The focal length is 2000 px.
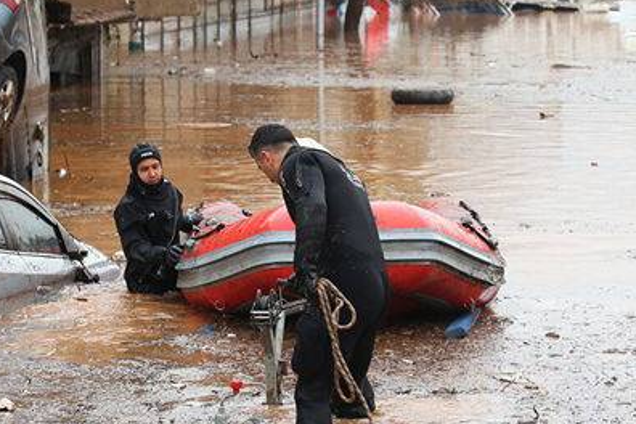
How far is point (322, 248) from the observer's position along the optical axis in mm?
9049

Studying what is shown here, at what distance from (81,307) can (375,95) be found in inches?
885

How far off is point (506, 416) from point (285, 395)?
3.85 feet

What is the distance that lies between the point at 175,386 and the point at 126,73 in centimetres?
3046

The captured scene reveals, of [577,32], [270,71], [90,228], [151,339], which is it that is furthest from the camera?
[577,32]

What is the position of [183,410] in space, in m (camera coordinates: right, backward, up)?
(-0.64, -9.54, -0.95)

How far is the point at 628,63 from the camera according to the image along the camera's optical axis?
1767 inches

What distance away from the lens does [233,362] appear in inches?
430

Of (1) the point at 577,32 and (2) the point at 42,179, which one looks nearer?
(2) the point at 42,179

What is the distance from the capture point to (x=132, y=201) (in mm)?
12626

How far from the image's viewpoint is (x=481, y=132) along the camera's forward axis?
89.7 ft

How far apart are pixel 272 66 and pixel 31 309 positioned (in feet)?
101

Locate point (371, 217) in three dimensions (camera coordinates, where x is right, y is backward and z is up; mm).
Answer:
(248, -9234, -26)

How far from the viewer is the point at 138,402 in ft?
32.0

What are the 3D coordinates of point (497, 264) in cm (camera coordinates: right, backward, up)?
(108, -1207, -31)

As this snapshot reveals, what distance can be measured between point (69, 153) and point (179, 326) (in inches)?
512

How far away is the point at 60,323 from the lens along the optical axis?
466 inches

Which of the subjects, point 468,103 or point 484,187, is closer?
point 484,187

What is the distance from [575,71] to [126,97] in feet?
39.3

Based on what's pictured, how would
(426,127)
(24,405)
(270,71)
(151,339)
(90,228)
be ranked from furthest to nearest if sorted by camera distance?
(270,71) → (426,127) → (90,228) → (151,339) → (24,405)

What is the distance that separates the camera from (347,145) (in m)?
25.6

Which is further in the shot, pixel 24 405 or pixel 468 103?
pixel 468 103

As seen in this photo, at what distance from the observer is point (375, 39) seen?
57098 mm
